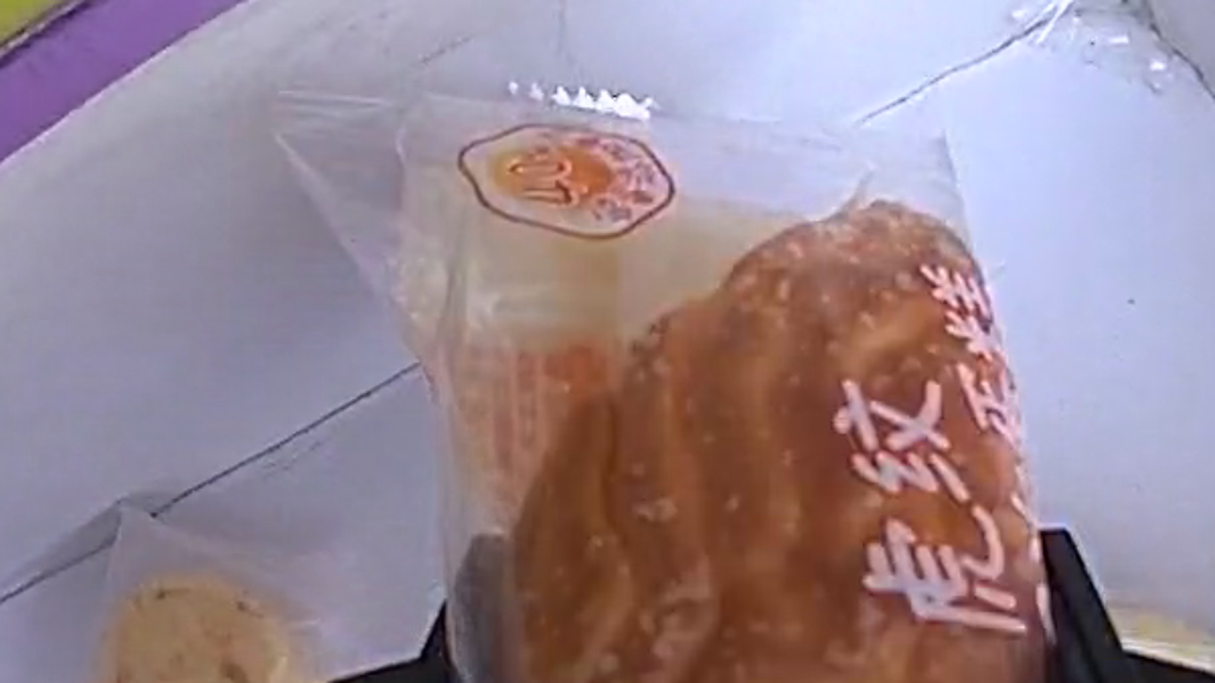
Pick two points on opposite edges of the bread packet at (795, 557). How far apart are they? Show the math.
Actual size: about 5.0 cm
Edge pixels: (452, 633), (1032, 506)
Apparent size = sqrt((1032 - 452)^2 + (633 - 506)^2) = 594 px
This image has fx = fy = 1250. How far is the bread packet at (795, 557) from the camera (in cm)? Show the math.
Depth = focal length * actual size / apparent size = 1250 * 5.0 / 594 = 10.5 cm
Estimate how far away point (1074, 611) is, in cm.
10.0
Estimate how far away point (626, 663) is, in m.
0.092
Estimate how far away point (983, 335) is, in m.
0.120
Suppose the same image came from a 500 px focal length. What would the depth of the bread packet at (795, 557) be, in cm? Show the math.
Depth = focal length * actual size / apparent size = 500 * 5.0 / 594 = 4.2 cm
